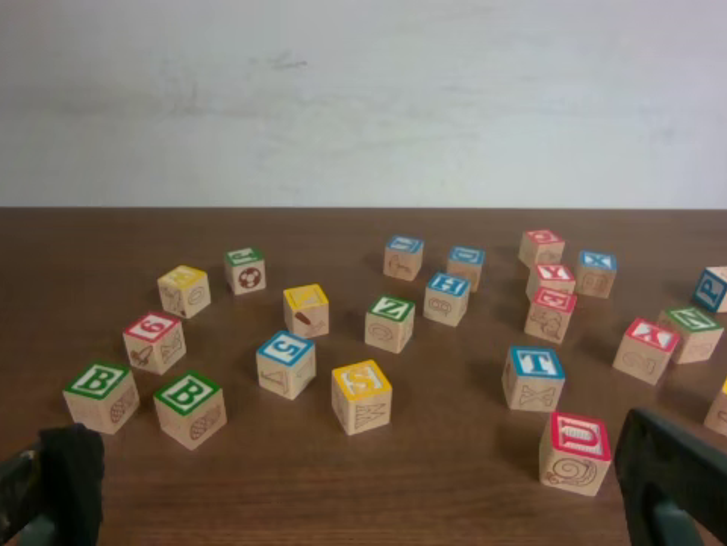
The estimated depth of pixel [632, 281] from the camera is 488 mm.
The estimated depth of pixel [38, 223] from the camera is 562 mm.
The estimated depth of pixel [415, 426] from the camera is 320 mm.
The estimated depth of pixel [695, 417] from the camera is 337 mm.
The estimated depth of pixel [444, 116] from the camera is 575 mm.
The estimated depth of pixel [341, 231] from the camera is 568 mm.
